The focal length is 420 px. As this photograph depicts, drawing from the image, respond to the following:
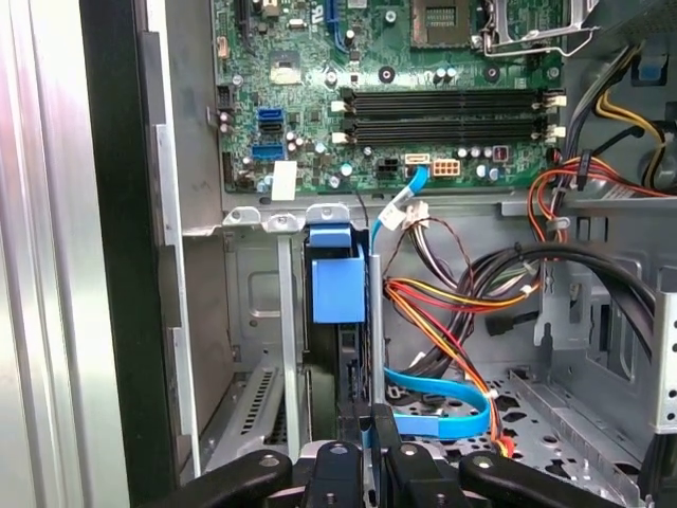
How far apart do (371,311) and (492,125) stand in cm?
18.7

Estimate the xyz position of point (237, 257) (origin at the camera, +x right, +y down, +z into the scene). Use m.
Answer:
(-0.078, -0.002, 0.322)

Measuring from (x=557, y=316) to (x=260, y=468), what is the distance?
0.24 meters

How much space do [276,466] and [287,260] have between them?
8.5cm

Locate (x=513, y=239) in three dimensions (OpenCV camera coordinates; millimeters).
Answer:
(135, -15, 321)

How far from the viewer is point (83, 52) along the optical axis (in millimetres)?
142

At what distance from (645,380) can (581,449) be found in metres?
0.05

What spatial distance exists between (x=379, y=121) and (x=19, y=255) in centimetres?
29.6

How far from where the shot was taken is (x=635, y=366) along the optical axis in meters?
0.23

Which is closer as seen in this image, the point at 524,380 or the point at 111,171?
the point at 111,171

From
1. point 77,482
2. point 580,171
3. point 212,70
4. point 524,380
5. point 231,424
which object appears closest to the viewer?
point 231,424

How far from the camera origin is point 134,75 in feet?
0.47

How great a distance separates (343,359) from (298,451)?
0.04 meters

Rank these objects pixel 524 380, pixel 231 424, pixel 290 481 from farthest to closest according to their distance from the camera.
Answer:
pixel 524 380 > pixel 231 424 > pixel 290 481

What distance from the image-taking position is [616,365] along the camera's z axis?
314mm

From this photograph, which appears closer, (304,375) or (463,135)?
(304,375)

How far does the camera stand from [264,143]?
29.6cm

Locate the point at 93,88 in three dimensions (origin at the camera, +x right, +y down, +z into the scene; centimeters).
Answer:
(-8.4, -5.9, 14.2)

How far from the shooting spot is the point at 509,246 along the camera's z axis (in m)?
0.32

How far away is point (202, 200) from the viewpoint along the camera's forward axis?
26.2 cm

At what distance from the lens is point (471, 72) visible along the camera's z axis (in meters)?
0.29

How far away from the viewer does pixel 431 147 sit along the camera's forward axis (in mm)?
297

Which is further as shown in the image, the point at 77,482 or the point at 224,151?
the point at 77,482
